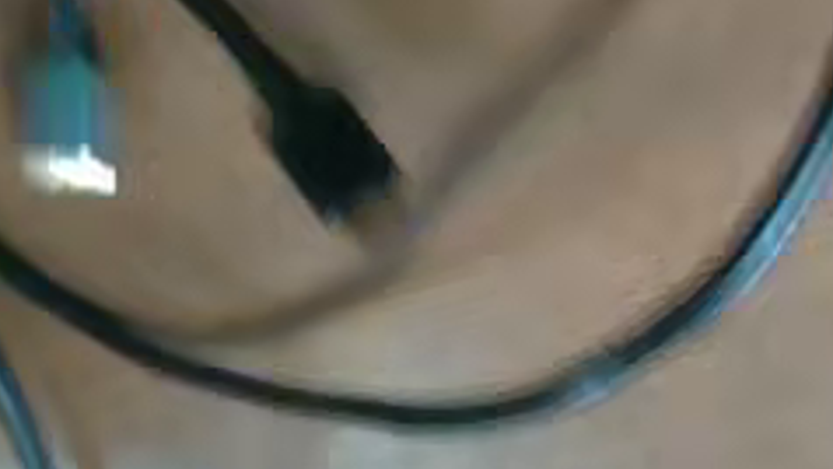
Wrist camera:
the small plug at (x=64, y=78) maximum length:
1.3 in
